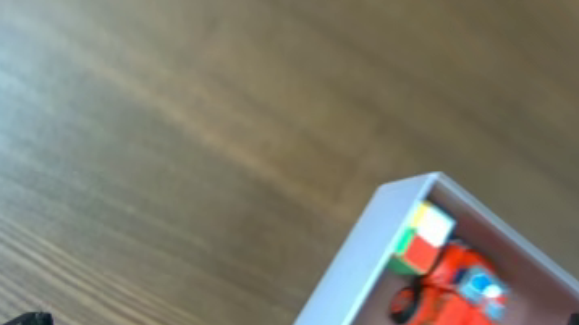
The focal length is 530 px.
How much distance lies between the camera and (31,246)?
1.238 feet

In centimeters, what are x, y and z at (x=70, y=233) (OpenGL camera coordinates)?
(-15.8, -5.1, -38.5)

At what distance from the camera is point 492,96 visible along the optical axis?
1.656ft

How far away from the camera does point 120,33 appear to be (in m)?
0.417

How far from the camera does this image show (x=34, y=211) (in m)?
0.382

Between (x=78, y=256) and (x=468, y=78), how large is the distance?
375mm

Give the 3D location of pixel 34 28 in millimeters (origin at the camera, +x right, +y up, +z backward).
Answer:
(-192, 101, -401)

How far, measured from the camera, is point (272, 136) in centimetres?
43.7

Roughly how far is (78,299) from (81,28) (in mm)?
204

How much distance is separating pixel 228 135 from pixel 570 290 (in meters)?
0.302

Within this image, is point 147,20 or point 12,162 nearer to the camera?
point 12,162

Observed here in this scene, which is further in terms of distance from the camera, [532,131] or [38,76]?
[532,131]

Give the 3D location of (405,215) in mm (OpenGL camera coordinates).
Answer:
(82, -37, -368)

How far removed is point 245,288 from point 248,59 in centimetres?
18.7

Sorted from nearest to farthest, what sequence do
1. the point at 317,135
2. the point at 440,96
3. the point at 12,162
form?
the point at 12,162 < the point at 317,135 < the point at 440,96

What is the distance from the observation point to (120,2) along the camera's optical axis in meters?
0.421

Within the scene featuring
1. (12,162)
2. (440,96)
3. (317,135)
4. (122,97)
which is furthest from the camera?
(440,96)

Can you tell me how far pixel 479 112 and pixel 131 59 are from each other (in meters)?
0.319

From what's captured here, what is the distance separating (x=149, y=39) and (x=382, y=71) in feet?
0.670

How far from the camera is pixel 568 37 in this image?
543mm

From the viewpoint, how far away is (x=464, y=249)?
0.428m

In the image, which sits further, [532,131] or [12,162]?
[532,131]

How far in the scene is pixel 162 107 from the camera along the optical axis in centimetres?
41.7
